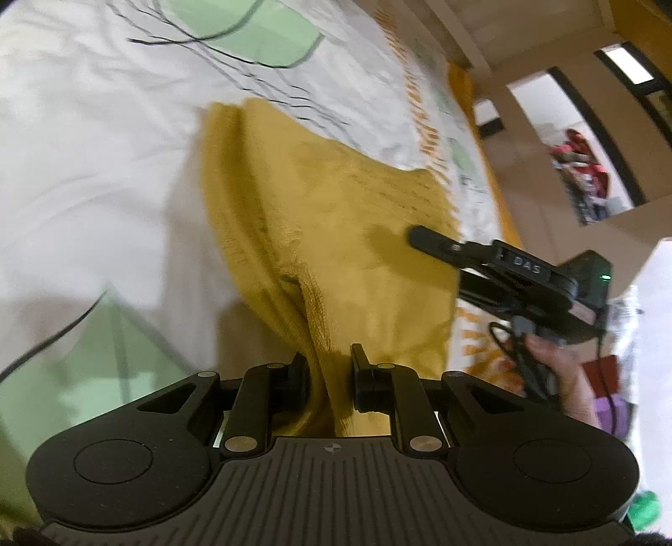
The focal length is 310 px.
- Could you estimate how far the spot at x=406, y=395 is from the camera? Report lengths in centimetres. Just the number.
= 8.2
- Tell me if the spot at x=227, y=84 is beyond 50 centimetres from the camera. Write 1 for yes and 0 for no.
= 0
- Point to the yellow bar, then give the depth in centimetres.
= Yellow bar not found.
